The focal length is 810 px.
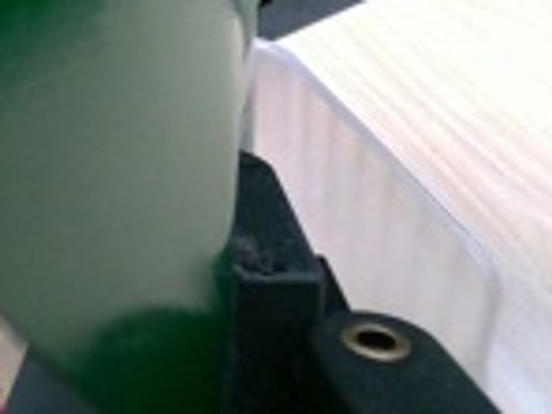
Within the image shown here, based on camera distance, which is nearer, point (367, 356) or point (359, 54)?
point (367, 356)

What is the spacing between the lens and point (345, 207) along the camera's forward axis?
279 millimetres

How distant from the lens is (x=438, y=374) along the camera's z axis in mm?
72

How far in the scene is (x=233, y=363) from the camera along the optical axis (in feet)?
0.254

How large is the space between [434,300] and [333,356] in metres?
0.180

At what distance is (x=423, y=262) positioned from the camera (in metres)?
0.247

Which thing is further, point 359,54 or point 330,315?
point 359,54

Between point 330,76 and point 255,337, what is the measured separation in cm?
32.9

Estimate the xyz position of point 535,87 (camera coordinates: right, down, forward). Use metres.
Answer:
(0.110, -0.053, 0.380)

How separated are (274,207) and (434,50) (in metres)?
0.329

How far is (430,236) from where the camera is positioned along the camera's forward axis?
237mm

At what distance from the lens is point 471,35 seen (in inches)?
15.93

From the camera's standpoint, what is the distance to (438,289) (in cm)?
24.4

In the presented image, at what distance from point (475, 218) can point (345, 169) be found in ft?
0.297

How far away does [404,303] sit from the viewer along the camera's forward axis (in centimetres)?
26.7

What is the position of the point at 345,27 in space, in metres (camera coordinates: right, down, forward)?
(0.033, -0.090, 0.418)

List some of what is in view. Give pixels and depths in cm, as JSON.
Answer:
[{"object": "bin", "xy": [363, 203], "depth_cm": 26.6}]
